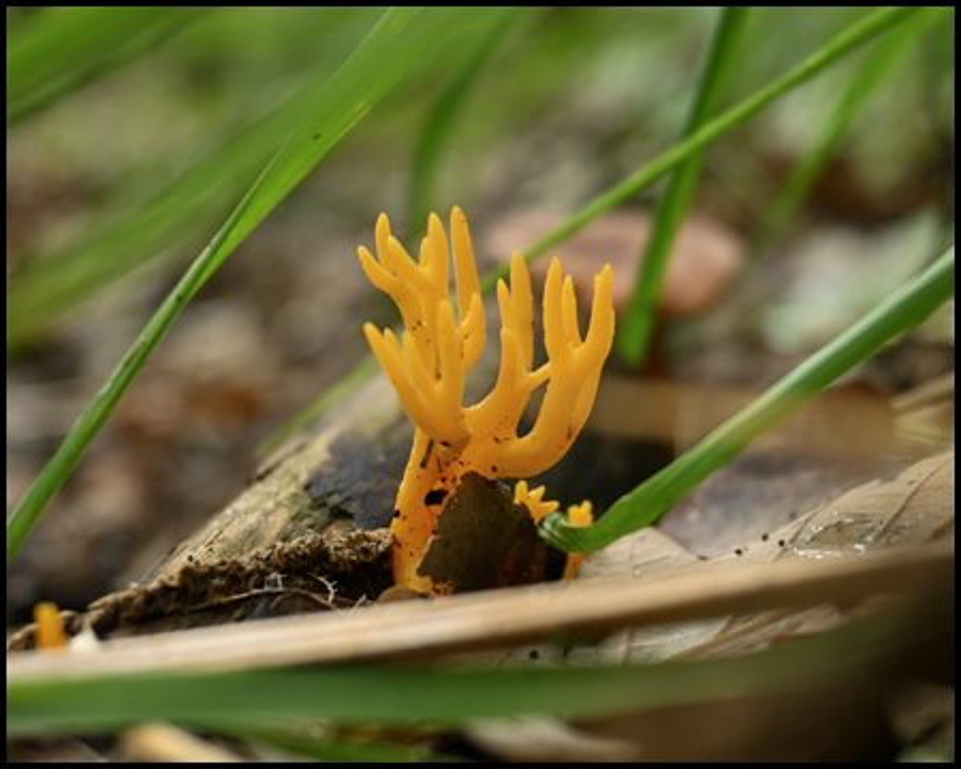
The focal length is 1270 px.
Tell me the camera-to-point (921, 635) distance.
roughly 12.2 centimetres
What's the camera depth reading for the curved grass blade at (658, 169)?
roughly 18.5 centimetres
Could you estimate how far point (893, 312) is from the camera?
roughly 14.0 centimetres
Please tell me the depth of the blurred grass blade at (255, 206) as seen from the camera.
roughly 15.1 centimetres
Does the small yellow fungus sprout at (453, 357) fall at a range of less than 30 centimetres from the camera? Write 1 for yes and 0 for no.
1
